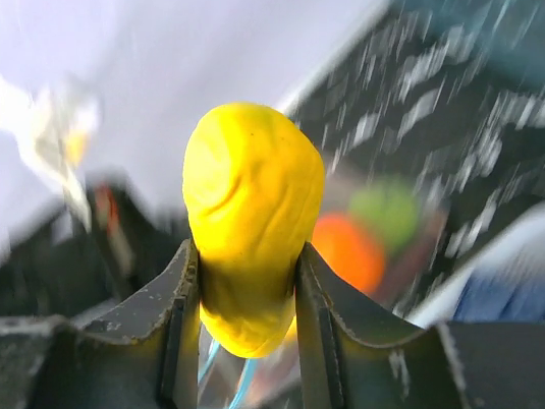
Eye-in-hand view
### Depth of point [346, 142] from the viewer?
52.1 cm

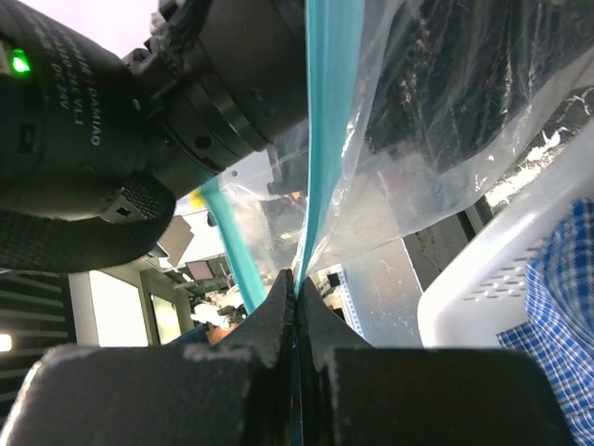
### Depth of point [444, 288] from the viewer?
20.0 cm

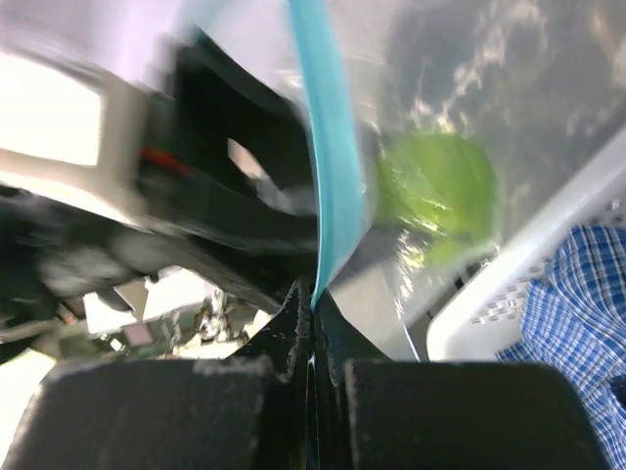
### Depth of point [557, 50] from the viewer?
24.9 cm

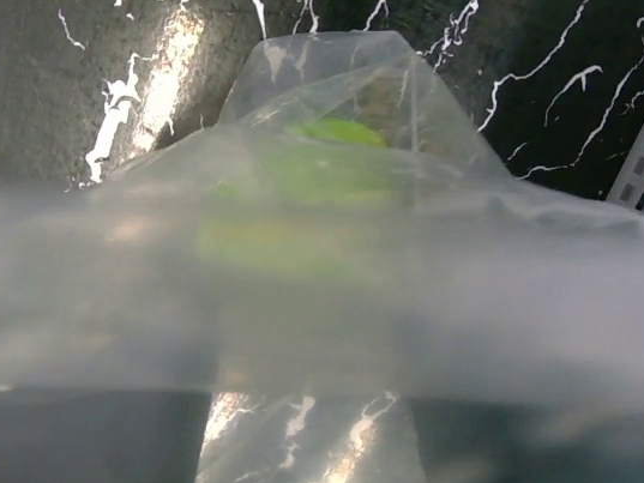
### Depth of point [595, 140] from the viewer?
18.8 cm

